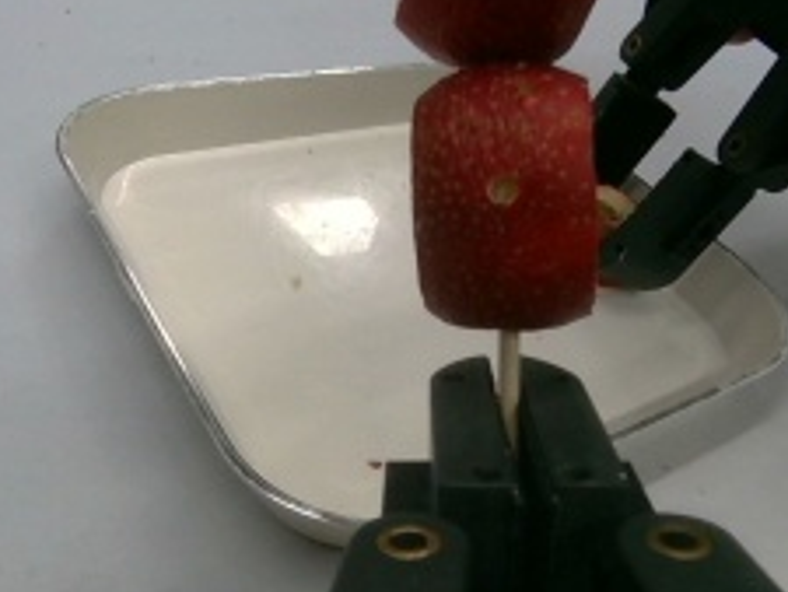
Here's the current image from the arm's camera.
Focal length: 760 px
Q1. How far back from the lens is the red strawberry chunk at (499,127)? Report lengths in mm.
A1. 77

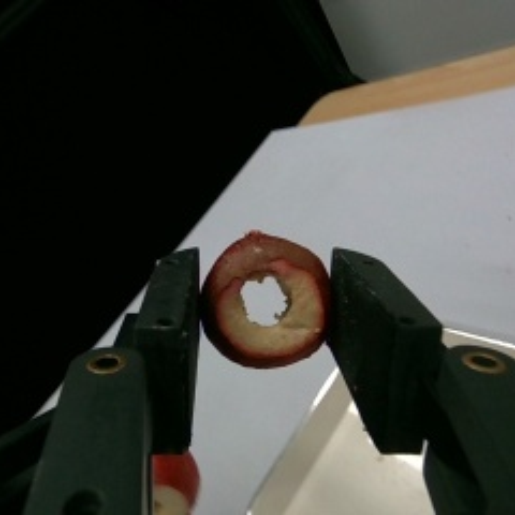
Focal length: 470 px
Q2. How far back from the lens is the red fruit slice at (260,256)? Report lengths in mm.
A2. 81

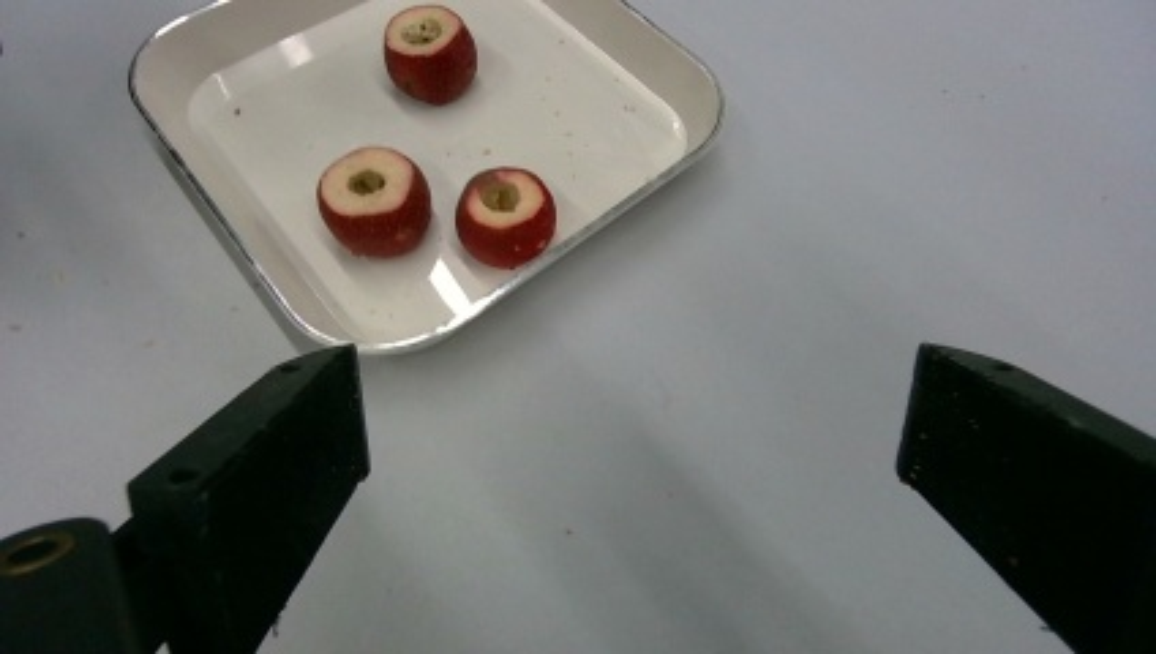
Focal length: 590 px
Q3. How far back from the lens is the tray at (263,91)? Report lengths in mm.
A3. 205

